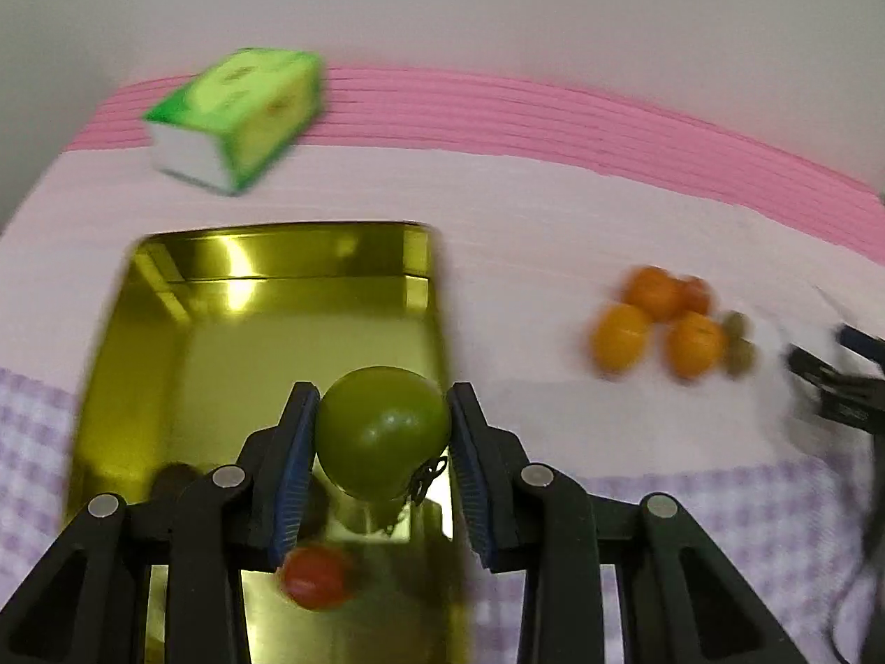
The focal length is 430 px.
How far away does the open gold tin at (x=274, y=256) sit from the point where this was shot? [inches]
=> It's roughly 9.5 in from the lens.
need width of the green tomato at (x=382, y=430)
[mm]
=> Around 33 mm across.
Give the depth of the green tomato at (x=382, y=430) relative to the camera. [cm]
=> Roughly 10.6 cm from the viewpoint.
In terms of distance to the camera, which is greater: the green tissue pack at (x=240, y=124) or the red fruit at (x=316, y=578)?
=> That would be the green tissue pack.
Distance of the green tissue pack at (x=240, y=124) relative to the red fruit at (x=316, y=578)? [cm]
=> My estimate is 27.6 cm.
